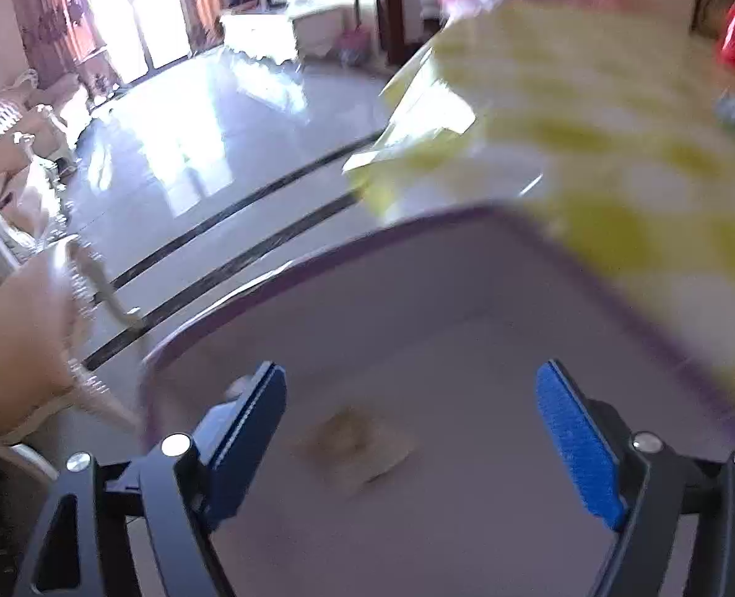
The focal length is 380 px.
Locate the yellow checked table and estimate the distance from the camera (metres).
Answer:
(630, 158), 0.235 metres

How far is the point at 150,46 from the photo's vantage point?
3255 millimetres

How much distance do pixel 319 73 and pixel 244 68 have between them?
40.47 inches

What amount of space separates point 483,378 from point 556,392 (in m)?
0.185

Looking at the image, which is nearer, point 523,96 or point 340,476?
point 340,476

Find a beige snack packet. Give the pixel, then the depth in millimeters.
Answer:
(355,443), 252 millimeters

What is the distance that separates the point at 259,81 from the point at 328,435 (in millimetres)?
3157

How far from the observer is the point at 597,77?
34.5cm

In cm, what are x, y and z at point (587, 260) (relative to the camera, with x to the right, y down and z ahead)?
(12.2, -2.0, 18.7)

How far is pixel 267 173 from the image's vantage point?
1.752 metres

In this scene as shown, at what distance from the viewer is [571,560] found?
17.7 cm

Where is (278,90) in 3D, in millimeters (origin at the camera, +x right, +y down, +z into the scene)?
(-697, -1511, 2471)

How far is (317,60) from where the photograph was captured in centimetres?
274.9

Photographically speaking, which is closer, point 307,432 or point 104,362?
point 307,432

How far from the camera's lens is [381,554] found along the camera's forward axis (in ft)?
0.673

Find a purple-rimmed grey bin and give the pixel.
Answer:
(476, 344)

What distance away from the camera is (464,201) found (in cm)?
26.1

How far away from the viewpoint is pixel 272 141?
76.85 inches

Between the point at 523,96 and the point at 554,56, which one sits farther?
the point at 554,56

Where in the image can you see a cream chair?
(30, 330)

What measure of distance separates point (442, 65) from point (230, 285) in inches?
44.28
